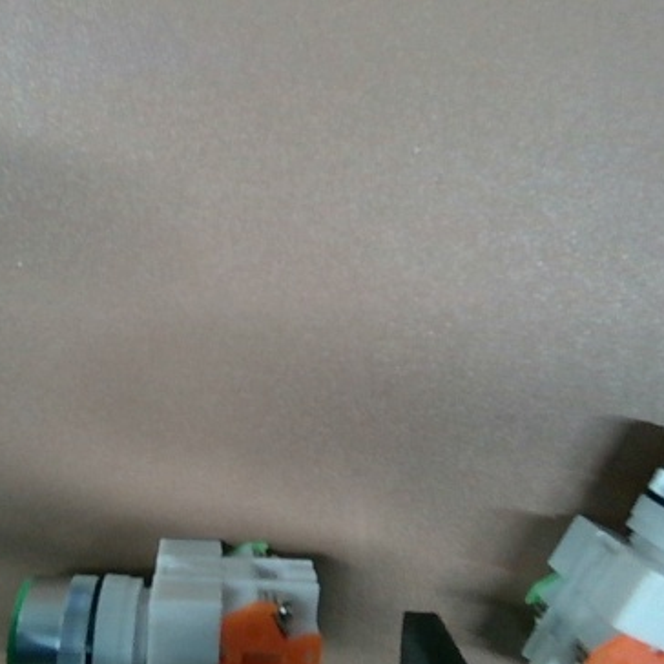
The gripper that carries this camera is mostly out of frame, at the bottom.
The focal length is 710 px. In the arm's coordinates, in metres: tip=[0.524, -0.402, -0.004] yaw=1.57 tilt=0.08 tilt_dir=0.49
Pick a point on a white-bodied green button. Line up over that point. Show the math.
White-bodied green button: pixel (170, 652)
Spot straight below the gripper: (194, 652)
Gap right in the image ~ -0.003 m
Gap up in the image ~ 0.017 m
Image right, in the arm's axes = (cos(yaw), sin(yaw)) = (cos(1.57), sin(1.57)) = (0.001, 1.000)
Image up, in the arm's axes = (-sin(yaw), cos(yaw)) = (-1.000, 0.001)
Move = gap right * image right + gap up * image up = -0.003 * (0.001, 1.000) + 0.017 * (-1.000, 0.001) = (-0.017, -0.003) m
Target = tip + move = (0.524, -0.402) + (-0.017, -0.003) = (0.507, -0.405) m
Length of the move = sqrt((-0.017)**2 + (-0.003)**2) = 0.017 m
Lined up before the move (within 0.02 m)? 0.017 < 0.02, so yes
